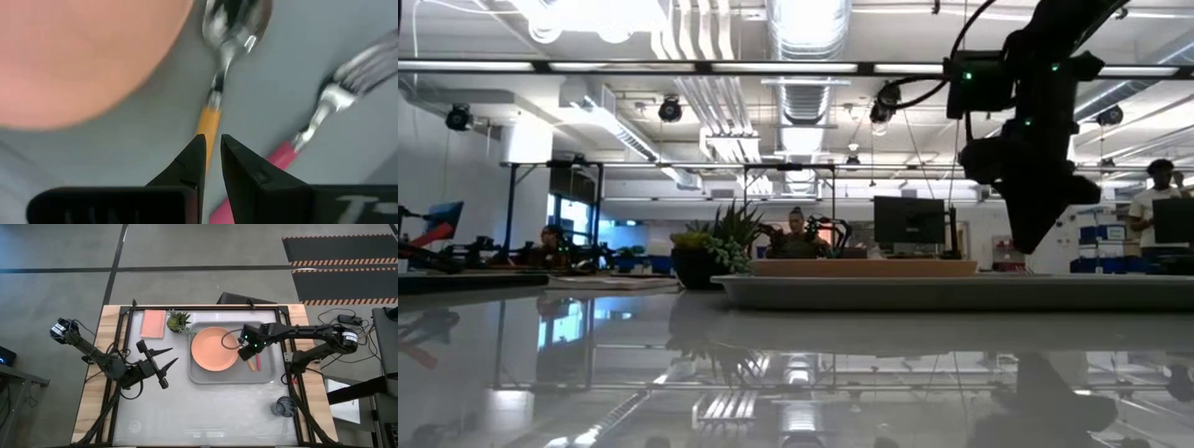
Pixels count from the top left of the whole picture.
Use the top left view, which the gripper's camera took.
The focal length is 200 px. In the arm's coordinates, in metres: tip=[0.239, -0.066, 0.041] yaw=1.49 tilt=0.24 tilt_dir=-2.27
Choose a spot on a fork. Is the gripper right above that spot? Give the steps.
Fork: at (336, 99)
Where the gripper would land: (224, 121)
Offset right in the picture ≈ 0.079 m
Offset up in the picture ≈ 0.019 m
Picture right, in the arm's axes = (cos(yaw), sin(yaw)) = (cos(1.49), sin(1.49)) = (0.081, 0.997)
Picture up, in the arm's axes = (-sin(yaw), cos(yaw)) = (-0.997, 0.081)
Move = offset right × picture right + offset up × picture up = 0.079 × (0.081, 0.997) + 0.019 × (-0.997, 0.081) = (-0.013, 0.080) m
Target = tip + move = (0.239, -0.066) + (-0.013, 0.080) = (0.226, 0.014) m
Distance to move = √((-0.013)² + 0.080²) = 0.081 m
Lined up (within 0.02 m)? 0.081 ≥ 0.02, so no
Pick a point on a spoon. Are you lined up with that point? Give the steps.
Spoon: at (229, 46)
Where the gripper would land: (224, 121)
Offset right in the picture ≈ 0.002 m
Offset up in the picture ≈ 0.055 m
Picture right, in the arm's axes = (cos(yaw), sin(yaw)) = (cos(1.49), sin(1.49)) = (0.081, 0.997)
Picture up, in the arm's axes = (-sin(yaw), cos(yaw)) = (-0.997, 0.081)
Move = offset right × picture right + offset up × picture up = 0.002 × (0.081, 0.997) + 0.055 × (-0.997, 0.081) = (-0.055, 0.006) m
Target = tip + move = (0.239, -0.066) + (-0.055, 0.006) = (0.184, -0.060) m
Distance to move = √((-0.055)² + 0.006²) = 0.055 m
Lined up (within 0.02 m)? 0.055 ≥ 0.02, so no
